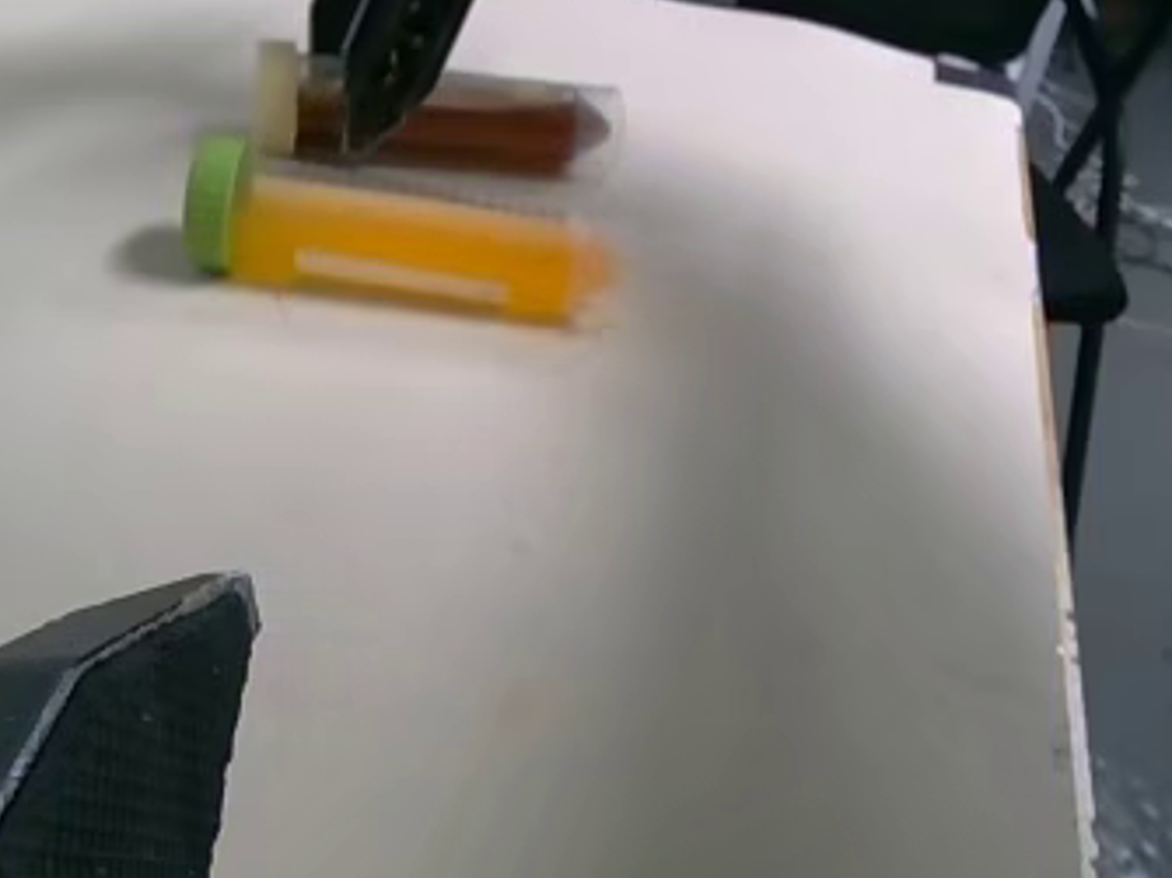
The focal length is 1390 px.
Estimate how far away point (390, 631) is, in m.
0.257
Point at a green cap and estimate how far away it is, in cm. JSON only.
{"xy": [225, 155], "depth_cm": 34.8}
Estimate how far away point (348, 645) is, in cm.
25.1
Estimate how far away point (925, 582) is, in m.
0.298
